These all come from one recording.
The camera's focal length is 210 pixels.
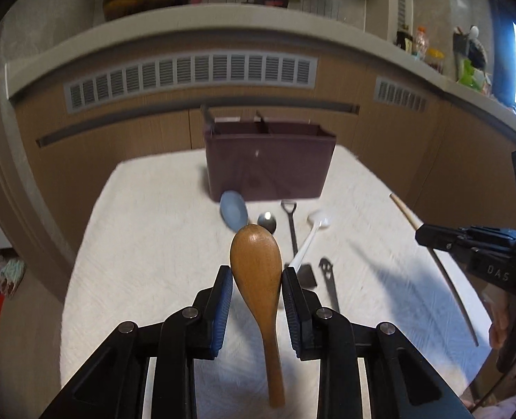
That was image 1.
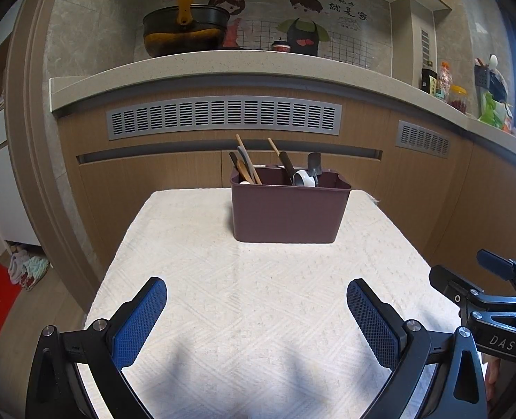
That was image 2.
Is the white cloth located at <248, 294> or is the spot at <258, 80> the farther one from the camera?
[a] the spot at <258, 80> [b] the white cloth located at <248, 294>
a

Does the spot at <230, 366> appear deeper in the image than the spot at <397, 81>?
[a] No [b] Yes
a

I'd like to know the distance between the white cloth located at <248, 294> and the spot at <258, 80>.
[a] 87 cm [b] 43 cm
b

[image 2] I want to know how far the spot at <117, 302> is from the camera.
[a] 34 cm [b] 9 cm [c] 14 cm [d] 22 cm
d

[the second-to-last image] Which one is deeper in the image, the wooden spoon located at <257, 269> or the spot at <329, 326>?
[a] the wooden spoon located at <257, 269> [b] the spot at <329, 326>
a

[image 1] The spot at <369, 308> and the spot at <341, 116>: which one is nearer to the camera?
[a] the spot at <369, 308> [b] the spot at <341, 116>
a

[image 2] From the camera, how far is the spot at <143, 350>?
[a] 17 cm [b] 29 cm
a

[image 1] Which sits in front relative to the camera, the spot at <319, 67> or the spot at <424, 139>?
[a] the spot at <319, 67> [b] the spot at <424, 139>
a

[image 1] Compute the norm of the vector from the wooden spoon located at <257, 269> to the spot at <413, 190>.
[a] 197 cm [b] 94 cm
b

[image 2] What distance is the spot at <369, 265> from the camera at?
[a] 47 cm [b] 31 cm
b

